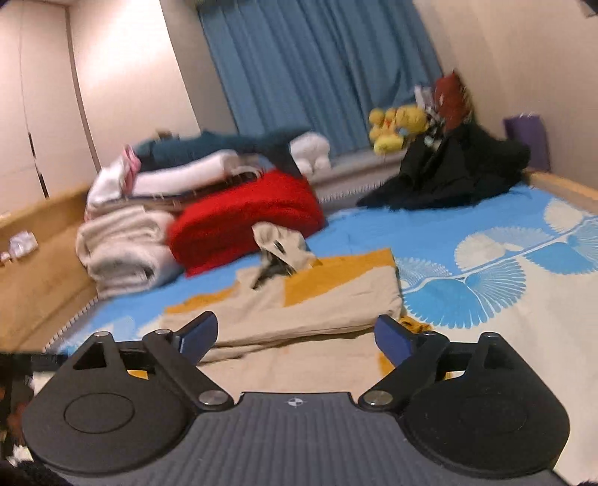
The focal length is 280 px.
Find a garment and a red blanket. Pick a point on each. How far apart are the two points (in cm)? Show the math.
Garment: pixel (472, 166), depth ≈ 81.2 cm
Red blanket: pixel (212, 233), depth ≈ 99.1 cm
Gap in the image plane ≈ 94.1 cm
Depth gap = 99.1 - 81.2 = 17.9 cm
Distance = √(gap in the image plane² + depth gap²) = √(94.1² + 17.9²) = 95.8 cm
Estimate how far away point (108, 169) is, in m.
1.17
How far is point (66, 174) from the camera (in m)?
1.27
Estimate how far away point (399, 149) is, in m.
1.35
